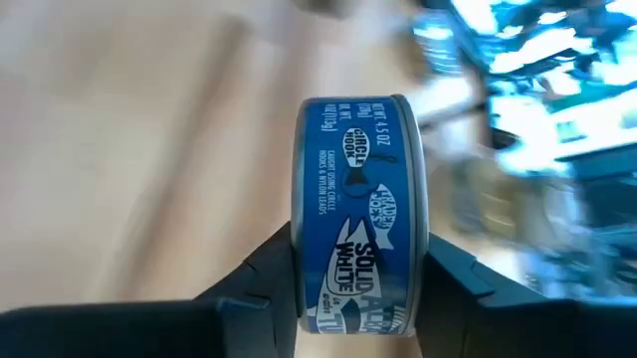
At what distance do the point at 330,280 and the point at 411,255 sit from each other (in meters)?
0.021

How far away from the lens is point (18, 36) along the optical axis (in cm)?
14.4

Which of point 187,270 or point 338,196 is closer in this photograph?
point 338,196

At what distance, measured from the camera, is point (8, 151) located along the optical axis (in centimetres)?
13.4

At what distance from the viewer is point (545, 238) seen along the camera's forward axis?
0.322m

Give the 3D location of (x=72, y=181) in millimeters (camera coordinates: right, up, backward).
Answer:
(-116, 0, -147)

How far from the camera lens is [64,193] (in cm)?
14.4

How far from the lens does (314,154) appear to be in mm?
86

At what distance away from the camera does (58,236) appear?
14.0 centimetres

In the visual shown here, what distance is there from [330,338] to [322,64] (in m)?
0.218

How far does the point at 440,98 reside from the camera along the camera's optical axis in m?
0.417

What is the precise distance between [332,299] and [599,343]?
57 millimetres

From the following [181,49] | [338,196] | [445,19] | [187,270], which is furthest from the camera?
[445,19]

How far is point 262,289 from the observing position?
0.204ft

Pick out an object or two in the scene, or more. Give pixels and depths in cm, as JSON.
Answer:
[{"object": "blue-labelled round tin", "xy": [360, 215], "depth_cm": 8.0}]

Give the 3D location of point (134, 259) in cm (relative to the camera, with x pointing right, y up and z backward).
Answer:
(-9.4, -3.9, -15.8)

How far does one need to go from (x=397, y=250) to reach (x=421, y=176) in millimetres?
20

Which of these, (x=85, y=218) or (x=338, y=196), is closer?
(x=338, y=196)
